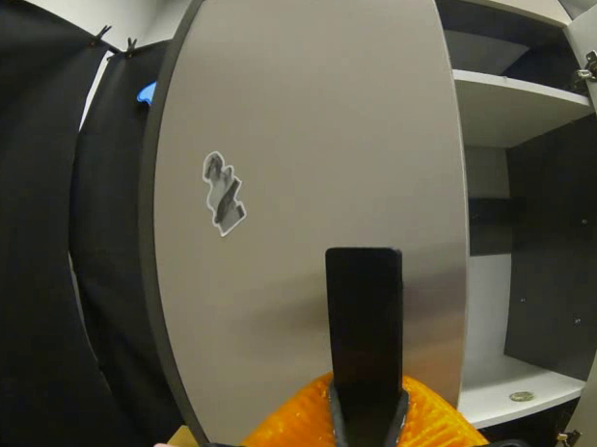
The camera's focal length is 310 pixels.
> Compare pixel 164,320 with pixel 295,412: which one is closer to the camera?
Options: pixel 295,412 | pixel 164,320
pixel 295,412
> depth of pixel 312,357
Options: 21.2 cm | 42.1 cm
21.2 cm
> How far is pixel 385,170 from me, looking through this camera?
Options: 41.3 cm | 28.9 cm | 58.9 cm | 20.2 cm
20.2 cm
